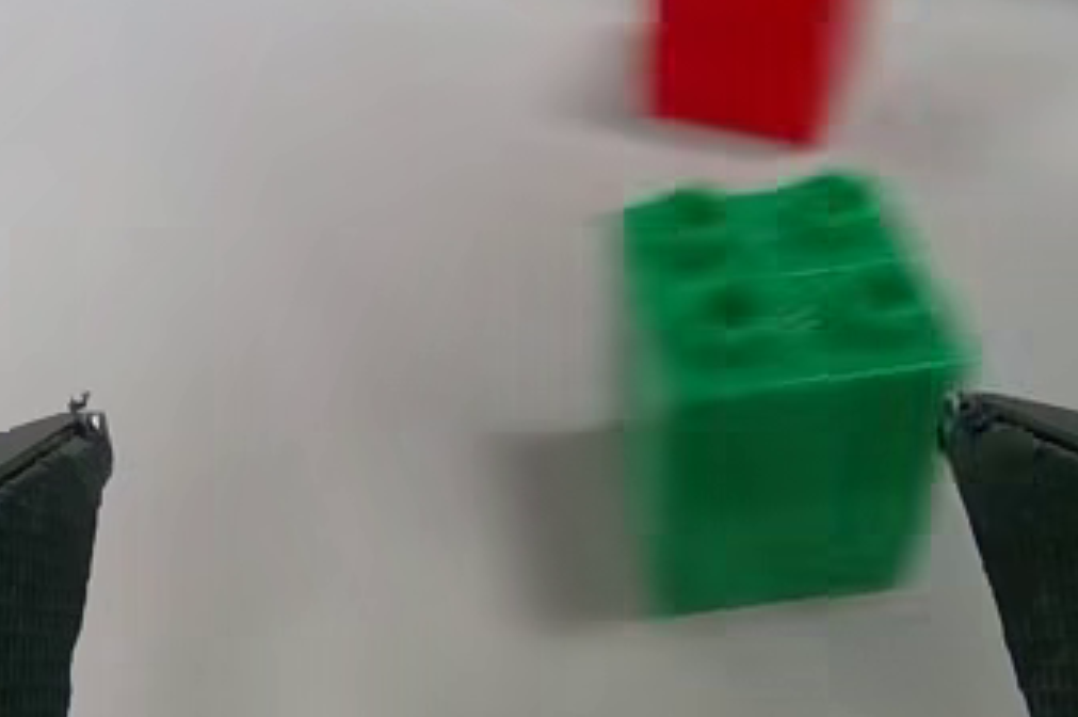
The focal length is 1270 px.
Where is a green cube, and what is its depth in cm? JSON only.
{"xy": [791, 347], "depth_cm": 13.0}
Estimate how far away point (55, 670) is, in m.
0.089
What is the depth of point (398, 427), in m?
0.173
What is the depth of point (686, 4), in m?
0.211
